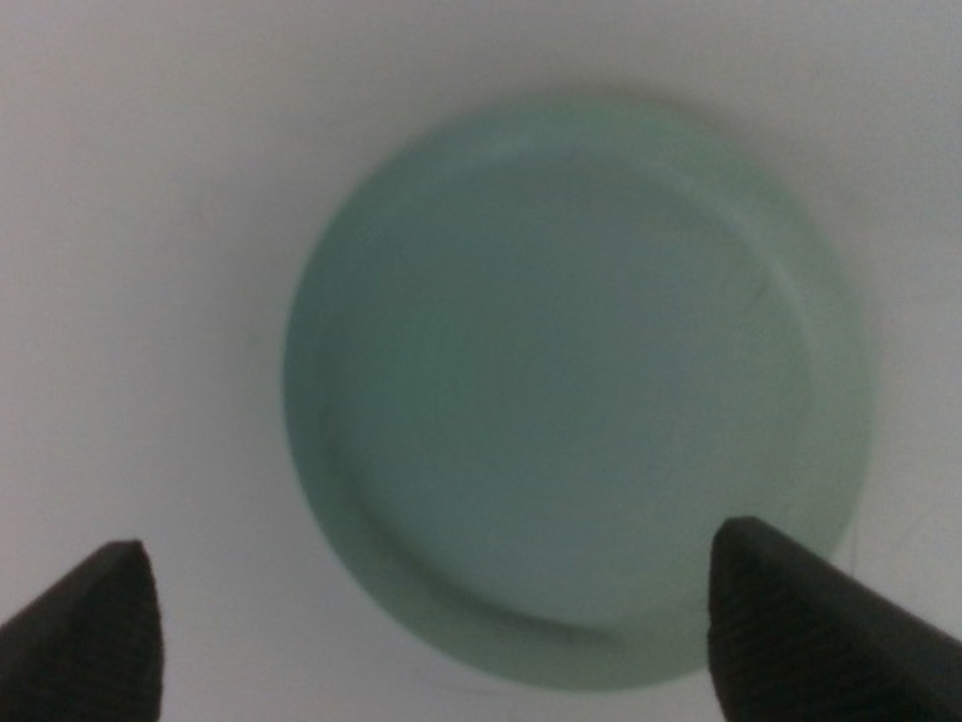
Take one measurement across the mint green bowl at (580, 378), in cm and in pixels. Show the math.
Physical size: about 19.2 cm
Edges: (359, 579), (786, 197)
Apparent size = sqrt((786 - 359)^2 + (579 - 197)^2) = 573 px
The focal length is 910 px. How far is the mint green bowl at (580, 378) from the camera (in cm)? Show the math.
Distance = focal length * physical size / apparent size = 910 * 19.2 / 573 = 30.5 cm
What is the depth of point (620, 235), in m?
0.30
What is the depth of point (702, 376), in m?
0.30
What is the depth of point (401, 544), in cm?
28.1
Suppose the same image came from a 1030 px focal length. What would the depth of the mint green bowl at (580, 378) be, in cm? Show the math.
Distance = focal length * physical size / apparent size = 1030 * 19.2 / 573 = 34.5 cm
